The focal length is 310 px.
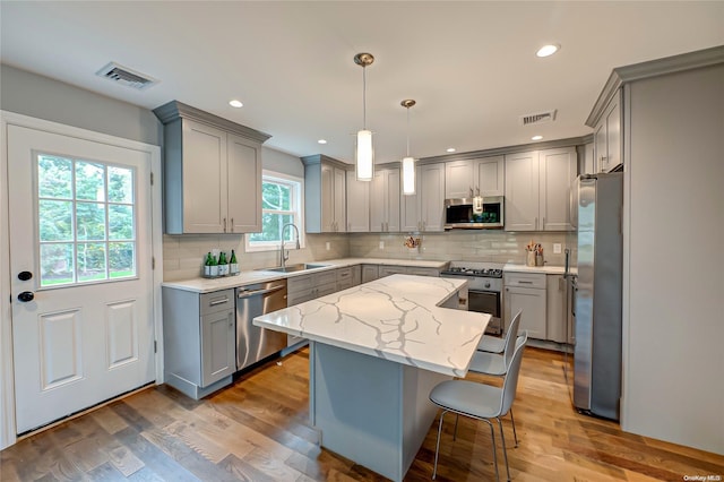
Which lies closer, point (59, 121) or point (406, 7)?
point (406, 7)

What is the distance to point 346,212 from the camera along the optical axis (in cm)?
491

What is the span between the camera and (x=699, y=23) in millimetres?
1575

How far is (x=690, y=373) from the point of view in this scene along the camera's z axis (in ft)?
6.37

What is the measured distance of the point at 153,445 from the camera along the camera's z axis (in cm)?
196

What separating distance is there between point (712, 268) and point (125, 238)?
4174mm

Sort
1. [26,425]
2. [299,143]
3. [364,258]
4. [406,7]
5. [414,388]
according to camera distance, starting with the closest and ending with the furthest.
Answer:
[406,7], [414,388], [26,425], [299,143], [364,258]

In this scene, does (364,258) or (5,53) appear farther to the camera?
(364,258)

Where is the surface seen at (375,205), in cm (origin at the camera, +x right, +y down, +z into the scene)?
(20, -56, 484)

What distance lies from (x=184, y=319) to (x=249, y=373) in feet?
2.76

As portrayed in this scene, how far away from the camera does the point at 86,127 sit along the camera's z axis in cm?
231

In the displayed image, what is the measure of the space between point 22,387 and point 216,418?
4.06 feet

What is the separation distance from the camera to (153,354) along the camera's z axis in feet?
8.89

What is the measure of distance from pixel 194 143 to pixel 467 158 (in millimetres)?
3258

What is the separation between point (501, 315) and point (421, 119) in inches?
97.3

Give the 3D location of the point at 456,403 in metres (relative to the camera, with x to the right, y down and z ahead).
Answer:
(0.48, 0.83, 1.57)

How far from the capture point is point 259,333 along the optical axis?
3000 mm

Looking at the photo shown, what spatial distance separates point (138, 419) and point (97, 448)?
301mm

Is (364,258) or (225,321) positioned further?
(364,258)

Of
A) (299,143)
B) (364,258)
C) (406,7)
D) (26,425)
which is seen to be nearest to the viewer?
(406,7)

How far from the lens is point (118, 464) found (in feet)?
5.93

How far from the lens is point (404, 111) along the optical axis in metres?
2.72

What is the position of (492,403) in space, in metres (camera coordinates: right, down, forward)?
(0.66, 0.82, 1.56)
